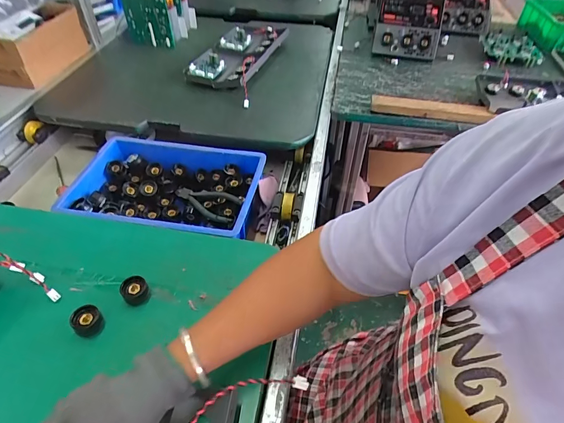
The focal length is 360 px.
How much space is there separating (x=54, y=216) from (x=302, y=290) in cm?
41.2

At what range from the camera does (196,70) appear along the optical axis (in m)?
0.788

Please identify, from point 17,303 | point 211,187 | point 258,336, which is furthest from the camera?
point 211,187

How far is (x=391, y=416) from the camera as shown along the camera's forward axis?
305mm

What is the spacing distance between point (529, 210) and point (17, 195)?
32.91 inches

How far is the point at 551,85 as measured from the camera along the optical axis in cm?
77.8

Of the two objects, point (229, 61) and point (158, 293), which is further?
point (229, 61)

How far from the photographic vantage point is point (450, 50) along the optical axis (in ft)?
3.094

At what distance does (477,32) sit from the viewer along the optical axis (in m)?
1.023

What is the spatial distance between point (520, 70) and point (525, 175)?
2.859ft

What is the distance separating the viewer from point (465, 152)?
0.243 meters

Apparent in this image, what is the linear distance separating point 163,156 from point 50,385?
40.8 centimetres

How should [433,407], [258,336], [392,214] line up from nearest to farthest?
[433,407] → [392,214] → [258,336]

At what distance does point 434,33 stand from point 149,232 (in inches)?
32.59

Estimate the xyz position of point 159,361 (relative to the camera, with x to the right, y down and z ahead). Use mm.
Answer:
(-104, 126, 304)

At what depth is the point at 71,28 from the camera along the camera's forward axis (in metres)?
0.838

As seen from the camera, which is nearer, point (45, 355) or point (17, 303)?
point (45, 355)

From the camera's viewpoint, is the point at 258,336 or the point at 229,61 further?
the point at 229,61

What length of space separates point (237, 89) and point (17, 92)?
493mm

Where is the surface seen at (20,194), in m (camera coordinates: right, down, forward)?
(-0.519, -0.034, 0.715)

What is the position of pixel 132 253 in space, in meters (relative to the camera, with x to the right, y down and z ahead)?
(-0.200, 0.057, 0.484)

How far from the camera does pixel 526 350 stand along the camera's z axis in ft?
0.634

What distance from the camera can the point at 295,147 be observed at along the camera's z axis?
680mm
